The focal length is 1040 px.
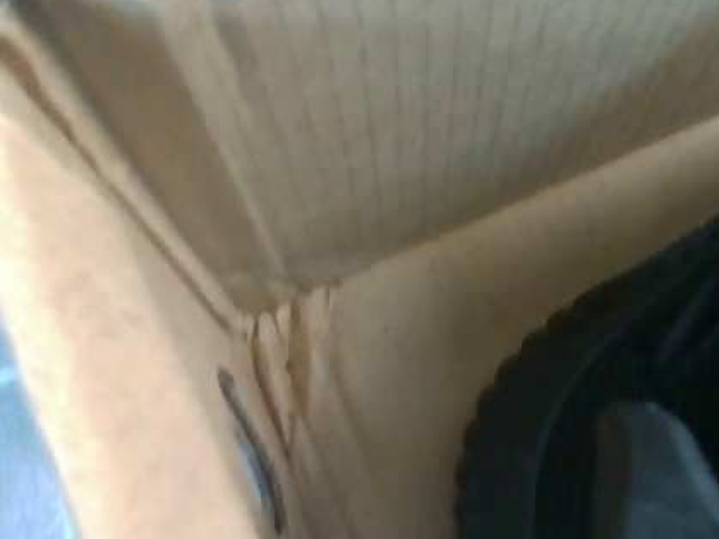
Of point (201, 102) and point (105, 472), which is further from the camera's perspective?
point (201, 102)

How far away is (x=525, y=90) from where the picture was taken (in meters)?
0.169

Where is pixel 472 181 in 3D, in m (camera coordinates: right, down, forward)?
(0.022, -0.017, 0.201)

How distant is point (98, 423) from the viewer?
86mm

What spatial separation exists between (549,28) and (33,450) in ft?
0.450

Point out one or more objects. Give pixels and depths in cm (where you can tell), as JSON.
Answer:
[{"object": "box", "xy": [464, 45], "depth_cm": 14.5}, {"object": "shoe", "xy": [507, 476]}]

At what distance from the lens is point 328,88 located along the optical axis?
14.0 cm

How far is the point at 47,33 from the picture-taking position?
105 millimetres

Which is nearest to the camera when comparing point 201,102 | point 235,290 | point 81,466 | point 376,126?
point 81,466

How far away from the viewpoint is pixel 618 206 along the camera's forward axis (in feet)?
0.741

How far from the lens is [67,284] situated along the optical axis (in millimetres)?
90

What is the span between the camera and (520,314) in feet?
0.725

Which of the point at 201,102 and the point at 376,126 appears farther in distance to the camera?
the point at 376,126

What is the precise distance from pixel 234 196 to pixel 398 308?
70 mm

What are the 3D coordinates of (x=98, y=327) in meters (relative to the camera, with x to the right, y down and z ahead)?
(-0.022, 0.005, 0.091)

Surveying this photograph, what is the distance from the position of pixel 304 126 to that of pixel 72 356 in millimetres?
69

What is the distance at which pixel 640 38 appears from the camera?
170 mm
